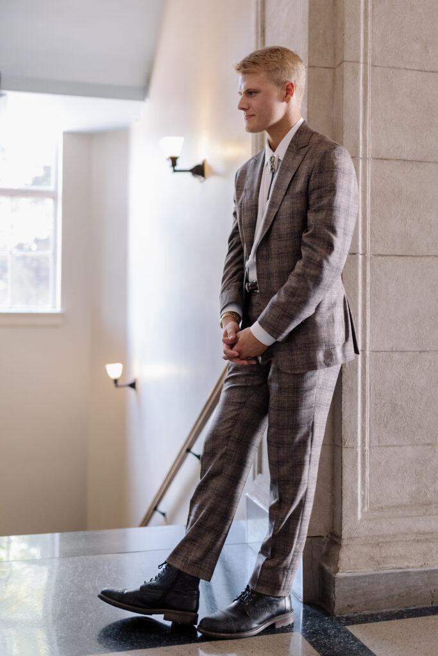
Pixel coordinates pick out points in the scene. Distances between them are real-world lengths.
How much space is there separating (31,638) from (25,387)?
617 centimetres

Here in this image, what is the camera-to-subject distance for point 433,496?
91.3 inches

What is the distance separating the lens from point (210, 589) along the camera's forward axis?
2.31 metres

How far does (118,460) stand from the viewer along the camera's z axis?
8.01m

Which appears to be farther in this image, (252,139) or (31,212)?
(31,212)

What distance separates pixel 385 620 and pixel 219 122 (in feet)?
9.81

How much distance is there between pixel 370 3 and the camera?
7.34 feet

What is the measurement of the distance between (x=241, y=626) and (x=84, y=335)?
21.0ft

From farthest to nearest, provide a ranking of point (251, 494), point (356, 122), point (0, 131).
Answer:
point (0, 131) → point (251, 494) → point (356, 122)

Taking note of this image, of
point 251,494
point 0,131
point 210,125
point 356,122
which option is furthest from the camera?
point 0,131

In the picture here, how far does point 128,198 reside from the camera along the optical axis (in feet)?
25.9

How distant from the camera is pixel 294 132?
6.53 ft

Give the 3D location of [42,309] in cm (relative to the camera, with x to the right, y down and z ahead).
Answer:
(-210, -22, 793)

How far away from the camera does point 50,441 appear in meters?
7.88

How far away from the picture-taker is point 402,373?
230 centimetres

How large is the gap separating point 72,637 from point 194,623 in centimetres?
35

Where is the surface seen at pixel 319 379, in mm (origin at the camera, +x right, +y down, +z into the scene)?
(300, 154, 1982)

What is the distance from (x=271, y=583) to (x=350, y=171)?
122 cm

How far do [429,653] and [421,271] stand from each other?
3.94 ft

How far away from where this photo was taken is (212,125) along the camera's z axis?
424 cm

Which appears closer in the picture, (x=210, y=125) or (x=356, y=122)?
(x=356, y=122)

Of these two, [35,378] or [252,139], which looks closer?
[252,139]

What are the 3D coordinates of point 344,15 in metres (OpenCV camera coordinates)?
(0.42, -1.04, 2.21)
